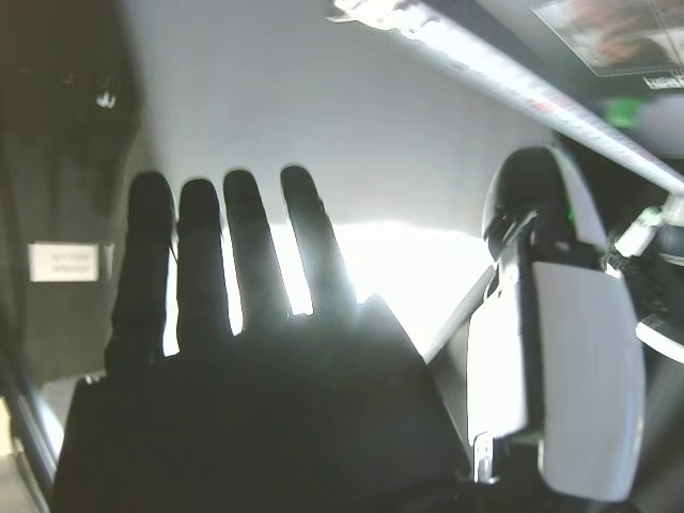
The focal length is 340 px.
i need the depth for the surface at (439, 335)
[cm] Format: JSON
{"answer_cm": 57.9}

